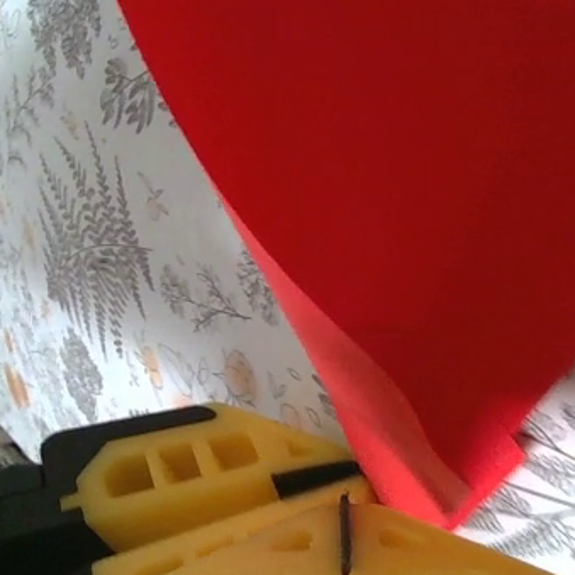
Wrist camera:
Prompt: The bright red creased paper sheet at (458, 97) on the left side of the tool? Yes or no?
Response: No

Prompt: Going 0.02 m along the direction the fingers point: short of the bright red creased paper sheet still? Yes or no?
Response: Yes

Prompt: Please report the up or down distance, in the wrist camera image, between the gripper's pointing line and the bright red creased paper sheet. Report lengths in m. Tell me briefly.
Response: About 0.055 m up.

